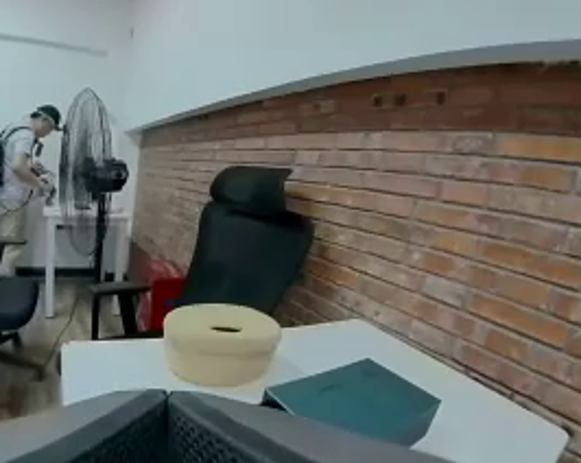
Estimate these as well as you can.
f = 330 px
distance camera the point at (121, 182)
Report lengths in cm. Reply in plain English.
The point at (121, 182) appears at a camera distance of 138.8 cm.
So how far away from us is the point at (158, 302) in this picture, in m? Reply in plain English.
The point at (158, 302) has a depth from the camera of 1.637 m.
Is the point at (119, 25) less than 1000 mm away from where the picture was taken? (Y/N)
N
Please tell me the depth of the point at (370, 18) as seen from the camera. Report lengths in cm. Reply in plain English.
From the lens, the point at (370, 18) is about 84.4 cm away.
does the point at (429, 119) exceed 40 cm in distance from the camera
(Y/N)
Y
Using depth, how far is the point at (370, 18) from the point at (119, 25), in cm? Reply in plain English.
A straight line from the point at (370, 18) to the point at (119, 25) would be 282.1 cm long.
